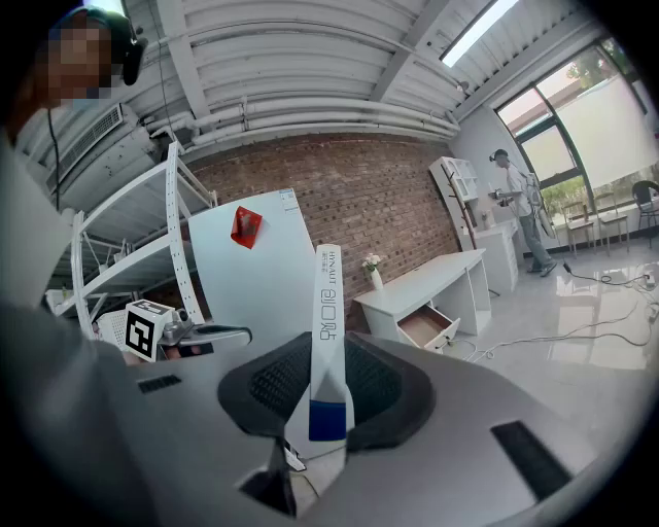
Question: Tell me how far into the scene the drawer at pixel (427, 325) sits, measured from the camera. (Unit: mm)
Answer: 902 millimeters

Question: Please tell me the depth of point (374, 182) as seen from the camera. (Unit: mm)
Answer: 1564 millimeters

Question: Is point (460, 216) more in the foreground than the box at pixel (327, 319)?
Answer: no

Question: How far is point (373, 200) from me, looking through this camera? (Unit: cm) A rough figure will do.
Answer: 153 centimeters

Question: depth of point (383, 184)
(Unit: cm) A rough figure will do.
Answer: 160 centimeters

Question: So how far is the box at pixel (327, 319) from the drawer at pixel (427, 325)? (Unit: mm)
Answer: 1096 millimeters

